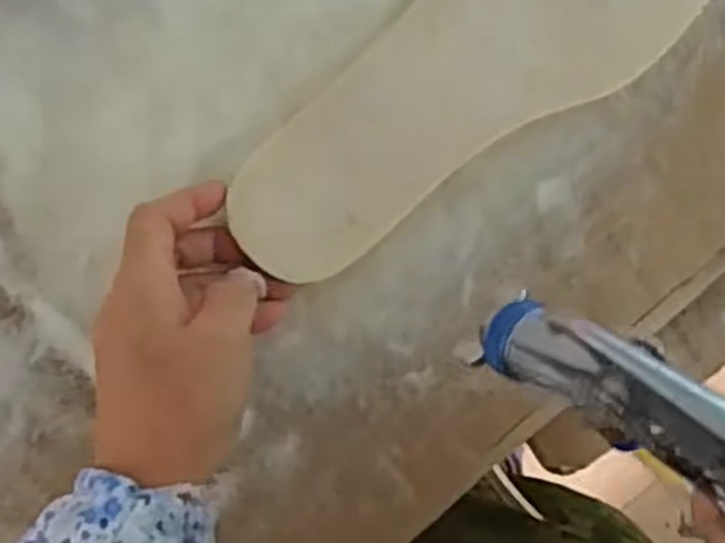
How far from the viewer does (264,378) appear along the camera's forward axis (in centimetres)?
42.2

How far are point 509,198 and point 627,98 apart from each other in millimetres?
76

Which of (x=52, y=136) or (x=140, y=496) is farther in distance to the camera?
(x=52, y=136)

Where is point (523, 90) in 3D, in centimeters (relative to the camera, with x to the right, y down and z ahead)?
(7.5, -8.4, 41.3)

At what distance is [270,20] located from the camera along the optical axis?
419 millimetres

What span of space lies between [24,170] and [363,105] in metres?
0.152

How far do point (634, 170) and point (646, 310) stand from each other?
6.8 cm

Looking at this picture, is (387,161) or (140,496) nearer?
(140,496)

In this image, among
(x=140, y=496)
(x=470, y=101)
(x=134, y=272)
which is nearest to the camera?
(x=140, y=496)

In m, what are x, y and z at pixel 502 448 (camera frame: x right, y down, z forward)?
(0.067, 0.083, 0.428)

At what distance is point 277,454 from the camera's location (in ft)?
1.377

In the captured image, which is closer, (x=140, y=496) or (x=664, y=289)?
(x=140, y=496)

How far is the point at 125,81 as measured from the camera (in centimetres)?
41.8

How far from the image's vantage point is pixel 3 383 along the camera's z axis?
44.7cm

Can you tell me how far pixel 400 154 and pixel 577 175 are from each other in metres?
0.085

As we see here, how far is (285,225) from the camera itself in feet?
1.333

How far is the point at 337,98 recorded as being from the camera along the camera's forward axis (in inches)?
16.17

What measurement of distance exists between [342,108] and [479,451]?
17.1cm

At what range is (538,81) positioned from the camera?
1.359 ft

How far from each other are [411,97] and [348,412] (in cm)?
14.7

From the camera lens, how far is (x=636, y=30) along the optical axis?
423 millimetres

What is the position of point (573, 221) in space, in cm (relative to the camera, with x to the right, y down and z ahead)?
(10.0, -2.4, 42.3)

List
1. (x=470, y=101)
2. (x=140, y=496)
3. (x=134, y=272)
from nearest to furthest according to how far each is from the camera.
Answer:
(x=140, y=496)
(x=134, y=272)
(x=470, y=101)
